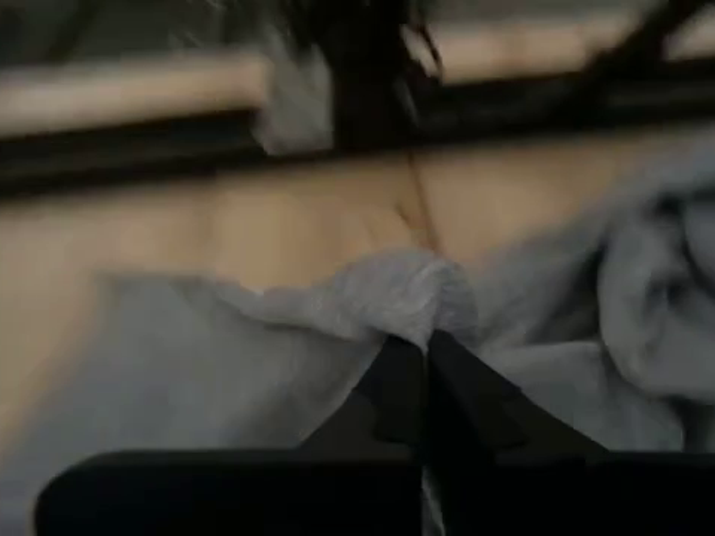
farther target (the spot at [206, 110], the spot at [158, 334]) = spot at [206, 110]
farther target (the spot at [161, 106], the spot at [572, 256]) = spot at [161, 106]
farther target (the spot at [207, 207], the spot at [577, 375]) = spot at [207, 207]
